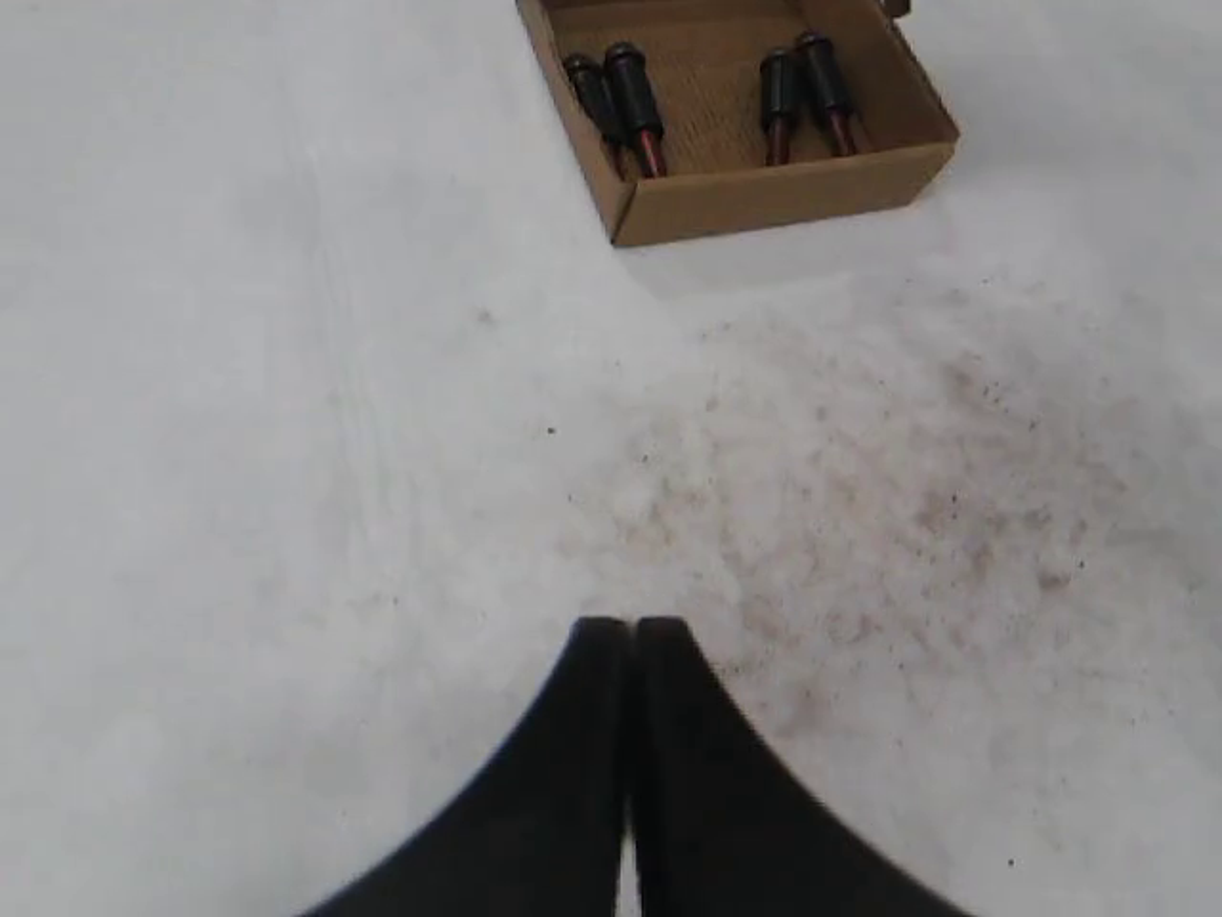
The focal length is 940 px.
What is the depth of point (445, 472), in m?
0.335
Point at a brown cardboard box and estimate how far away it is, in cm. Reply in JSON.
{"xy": [707, 46], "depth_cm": 46.8}
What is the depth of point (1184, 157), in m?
0.502
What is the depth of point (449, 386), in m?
0.352
